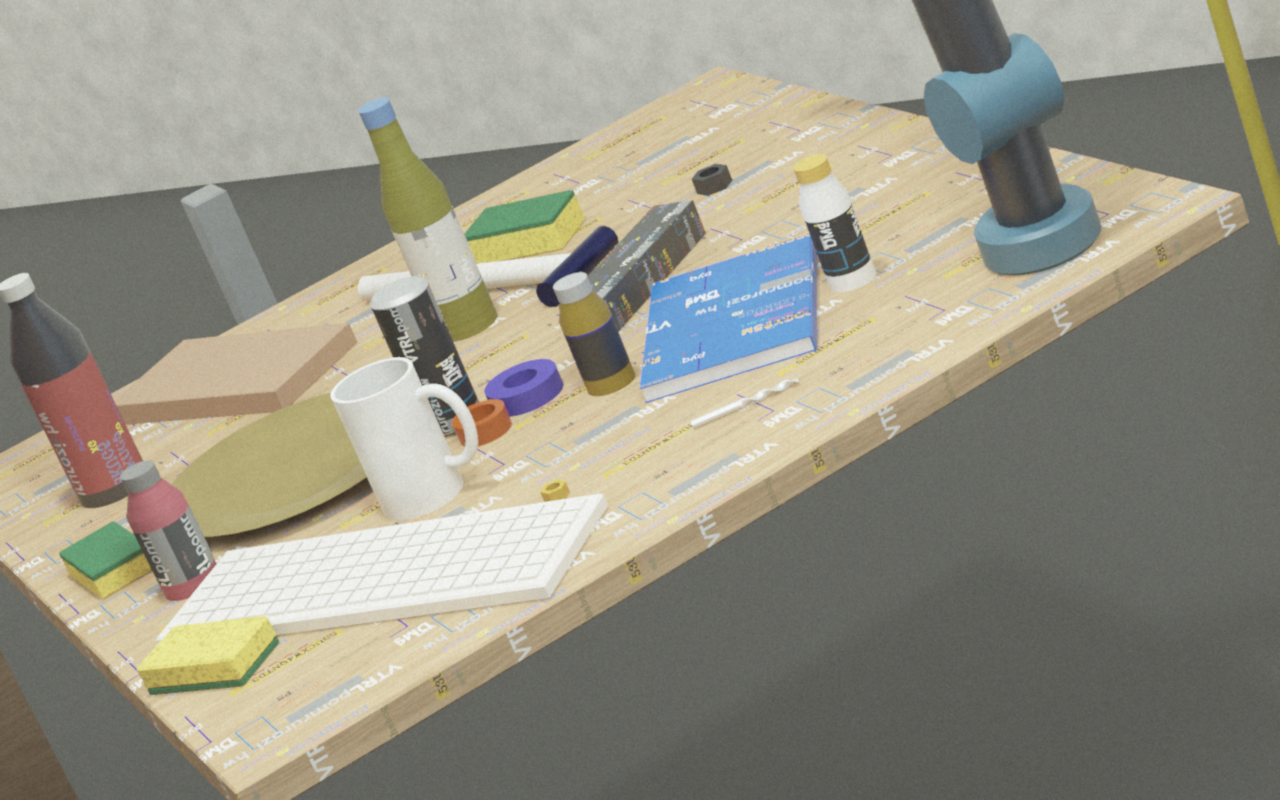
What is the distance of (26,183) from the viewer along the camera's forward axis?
6769 millimetres

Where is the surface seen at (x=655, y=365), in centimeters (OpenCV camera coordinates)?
(1.3, -2.9, 246.8)

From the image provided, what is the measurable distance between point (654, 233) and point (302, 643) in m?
0.60

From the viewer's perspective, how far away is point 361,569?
7.588 feet

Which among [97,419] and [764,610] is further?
[764,610]

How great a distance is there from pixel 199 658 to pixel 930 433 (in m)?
2.01

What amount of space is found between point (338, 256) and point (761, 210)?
304.1 centimetres

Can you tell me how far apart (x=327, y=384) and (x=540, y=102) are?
311.4 centimetres

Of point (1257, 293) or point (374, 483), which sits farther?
point (1257, 293)

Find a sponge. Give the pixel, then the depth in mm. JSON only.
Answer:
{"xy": [208, 655], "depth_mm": 2252}

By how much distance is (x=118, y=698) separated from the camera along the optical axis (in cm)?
429.5

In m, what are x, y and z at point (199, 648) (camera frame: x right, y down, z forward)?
(-0.339, 0.192, 2.269)

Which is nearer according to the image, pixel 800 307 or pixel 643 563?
pixel 643 563

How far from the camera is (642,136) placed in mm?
3048

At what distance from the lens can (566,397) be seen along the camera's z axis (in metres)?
2.51

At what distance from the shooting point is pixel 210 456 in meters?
2.65

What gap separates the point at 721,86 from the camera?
10.170ft

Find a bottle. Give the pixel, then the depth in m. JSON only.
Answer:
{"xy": [427, 226], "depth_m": 2.674}

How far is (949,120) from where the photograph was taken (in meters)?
2.37
